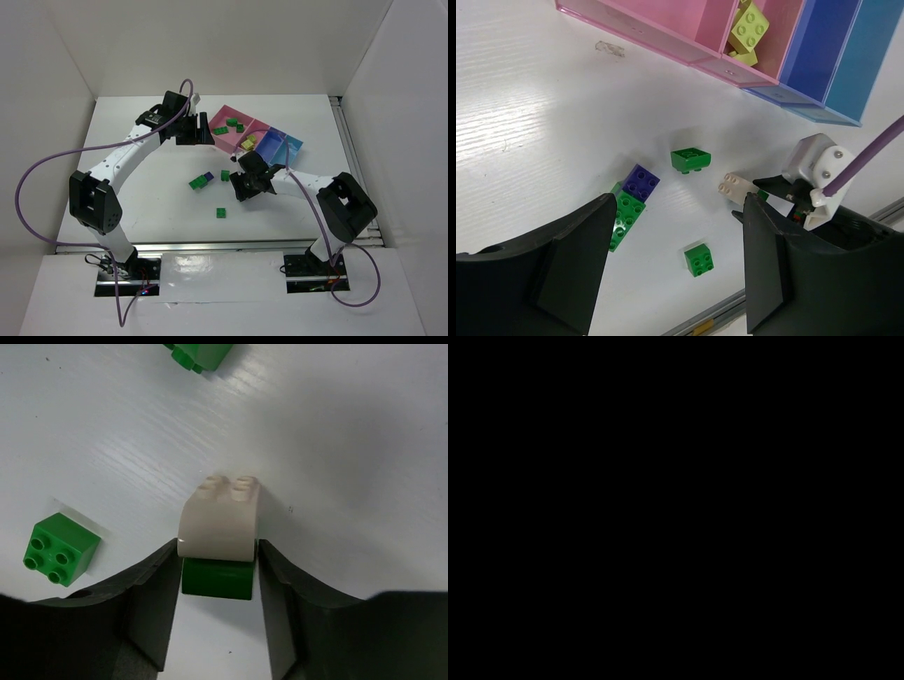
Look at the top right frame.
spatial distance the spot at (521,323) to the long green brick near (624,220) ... 22.7cm
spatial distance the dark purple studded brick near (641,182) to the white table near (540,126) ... 11.8cm
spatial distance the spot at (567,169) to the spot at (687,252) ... 19.2cm
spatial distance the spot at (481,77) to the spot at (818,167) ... 30.3cm
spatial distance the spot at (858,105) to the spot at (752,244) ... 33.6cm
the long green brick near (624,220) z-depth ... 29.4cm
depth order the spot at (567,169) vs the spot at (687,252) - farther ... the spot at (687,252)
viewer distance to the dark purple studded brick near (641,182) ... 30.3cm
